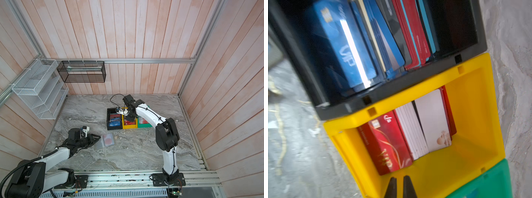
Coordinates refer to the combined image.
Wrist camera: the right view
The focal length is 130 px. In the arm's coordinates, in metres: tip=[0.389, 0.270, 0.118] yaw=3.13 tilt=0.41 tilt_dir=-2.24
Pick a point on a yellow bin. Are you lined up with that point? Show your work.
Yellow bin: at (471, 117)
Where the gripper would land: (381, 140)
Error right in the image ≈ 0.113 m
Error up in the image ≈ 0.031 m
Image right, in the arm's axes = (cos(yaw), sin(yaw)) = (cos(3.13), sin(3.13)) = (-1.000, 0.012)
Image up, in the arm's axes = (-sin(yaw), cos(yaw)) = (-0.012, -1.000)
Move = error right × image right + error up × image up = 0.113 × (-1.000, 0.012) + 0.031 × (-0.012, -1.000) = (-0.113, -0.030) m
Goal = tip + move = (0.389, 0.270) + (-0.113, -0.030) = (0.276, 0.240) m
Length of the move = √((-0.113)² + (-0.030)²) = 0.117 m
Lined up (within 0.02 m)? 0.117 ≥ 0.02, so no
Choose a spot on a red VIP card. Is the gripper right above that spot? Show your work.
Red VIP card: at (388, 149)
Where the gripper would land: (381, 140)
Error right in the image ≈ 0.009 m
Error up in the image ≈ -0.013 m
Image right, in the arm's axes = (cos(yaw), sin(yaw)) = (cos(3.13), sin(3.13)) = (-1.000, 0.012)
Image up, in the arm's axes = (-sin(yaw), cos(yaw)) = (-0.012, -1.000)
Move = error right × image right + error up × image up = 0.009 × (-1.000, 0.012) + (-0.013) × (-0.012, -1.000) = (-0.009, 0.013) m
Goal = tip + move = (0.389, 0.270) + (-0.009, 0.013) = (0.380, 0.283) m
Length of the move = √((-0.009)² + 0.013²) = 0.016 m
Lined up (within 0.02 m)? 0.016 < 0.02, so yes
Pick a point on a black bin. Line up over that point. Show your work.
Black bin: at (343, 108)
Where the gripper would land: (381, 140)
Error right in the image ≈ -0.039 m
Error up in the image ≈ 0.052 m
Image right, in the arm's axes = (cos(yaw), sin(yaw)) = (cos(3.13), sin(3.13)) = (-1.000, 0.012)
Image up, in the arm's axes = (-sin(yaw), cos(yaw)) = (-0.012, -1.000)
Move = error right × image right + error up × image up = -0.039 × (-1.000, 0.012) + 0.052 × (-0.012, -1.000) = (0.038, -0.052) m
Goal = tip + move = (0.389, 0.270) + (0.038, -0.052) = (0.427, 0.218) m
Length of the move = √(0.038² + (-0.052)²) = 0.064 m
Already lined up (within 0.02 m)? 0.064 ≥ 0.02, so no
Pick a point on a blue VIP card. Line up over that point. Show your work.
Blue VIP card: at (348, 53)
Where the gripper would land: (381, 140)
Error right in the image ≈ -0.038 m
Error up in the image ≈ 0.105 m
Image right, in the arm's axes = (cos(yaw), sin(yaw)) = (cos(3.13), sin(3.13)) = (-1.000, 0.012)
Image up, in the arm's axes = (-sin(yaw), cos(yaw)) = (-0.012, -1.000)
Move = error right × image right + error up × image up = -0.038 × (-1.000, 0.012) + 0.105 × (-0.012, -1.000) = (0.037, -0.105) m
Goal = tip + move = (0.389, 0.270) + (0.037, -0.105) = (0.426, 0.165) m
Length of the move = √(0.037² + (-0.105)²) = 0.111 m
Already lined up (within 0.02 m)? 0.111 ≥ 0.02, so no
